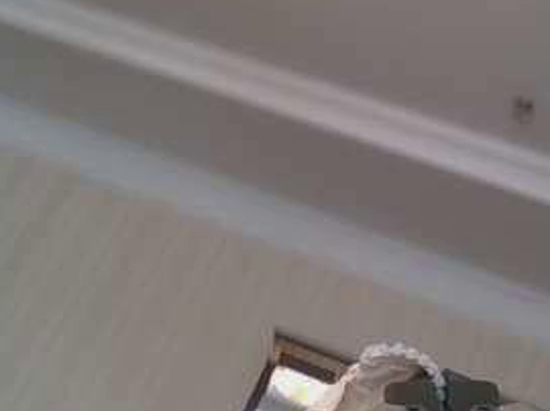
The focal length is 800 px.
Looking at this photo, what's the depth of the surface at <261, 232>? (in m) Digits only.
3.70
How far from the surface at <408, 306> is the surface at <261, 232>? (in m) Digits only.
0.75
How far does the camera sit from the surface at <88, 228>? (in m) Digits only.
3.90
